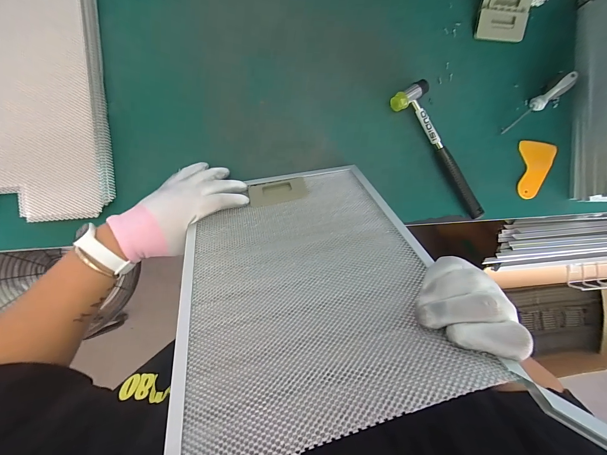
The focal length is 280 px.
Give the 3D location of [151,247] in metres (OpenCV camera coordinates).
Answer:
(-0.183, 0.025, 0.336)

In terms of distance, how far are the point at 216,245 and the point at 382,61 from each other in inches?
15.53

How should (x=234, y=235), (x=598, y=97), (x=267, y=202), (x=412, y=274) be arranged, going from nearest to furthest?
1. (x=412, y=274)
2. (x=234, y=235)
3. (x=267, y=202)
4. (x=598, y=97)

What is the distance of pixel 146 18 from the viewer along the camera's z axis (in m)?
0.382

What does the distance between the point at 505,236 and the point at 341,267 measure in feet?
1.937

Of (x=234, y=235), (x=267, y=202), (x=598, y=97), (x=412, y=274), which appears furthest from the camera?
(x=598, y=97)

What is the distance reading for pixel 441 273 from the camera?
0.787ft

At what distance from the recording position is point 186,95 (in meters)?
0.419

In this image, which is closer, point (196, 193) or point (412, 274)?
point (412, 274)

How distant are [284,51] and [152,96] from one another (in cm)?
20.7

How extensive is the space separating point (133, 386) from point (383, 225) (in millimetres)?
290

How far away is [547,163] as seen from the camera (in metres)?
0.473

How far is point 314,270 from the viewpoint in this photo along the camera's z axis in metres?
0.299

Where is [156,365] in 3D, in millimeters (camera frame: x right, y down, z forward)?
(-135, 127, 256)

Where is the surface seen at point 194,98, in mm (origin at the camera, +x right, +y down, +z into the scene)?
(-167, -197, 424)

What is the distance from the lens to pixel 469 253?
42.83 inches

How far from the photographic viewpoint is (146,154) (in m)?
0.407

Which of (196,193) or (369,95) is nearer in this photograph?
(196,193)

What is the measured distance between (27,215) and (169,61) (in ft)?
0.940

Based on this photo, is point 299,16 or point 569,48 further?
point 569,48

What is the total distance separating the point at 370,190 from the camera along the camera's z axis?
38.8 cm

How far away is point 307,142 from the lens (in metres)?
0.444

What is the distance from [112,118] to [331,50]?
0.340m
